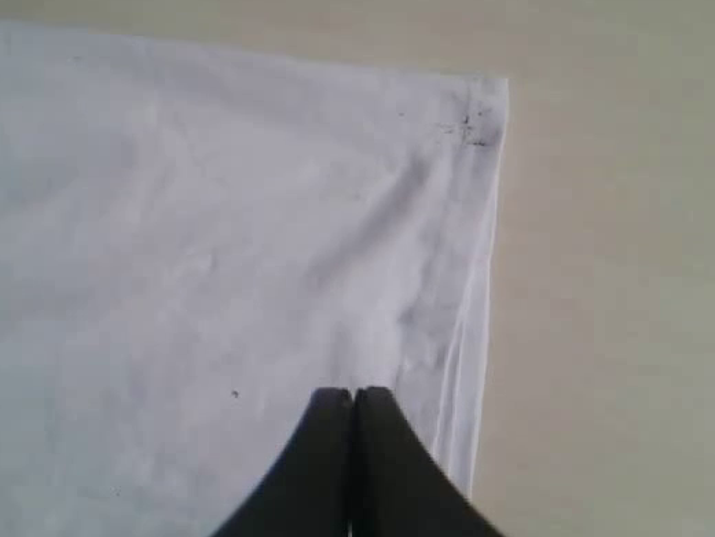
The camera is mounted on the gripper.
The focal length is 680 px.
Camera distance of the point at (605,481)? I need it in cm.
Roughly 29.2 centimeters.
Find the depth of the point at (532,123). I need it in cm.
It's about 33.4 centimeters away.
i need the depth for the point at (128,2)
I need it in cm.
Approximately 34.9 centimeters.
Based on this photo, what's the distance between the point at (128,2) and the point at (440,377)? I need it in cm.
~24.7 centimeters
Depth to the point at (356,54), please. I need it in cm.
34.2 centimeters from the camera.
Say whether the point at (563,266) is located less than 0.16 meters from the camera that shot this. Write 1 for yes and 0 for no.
0
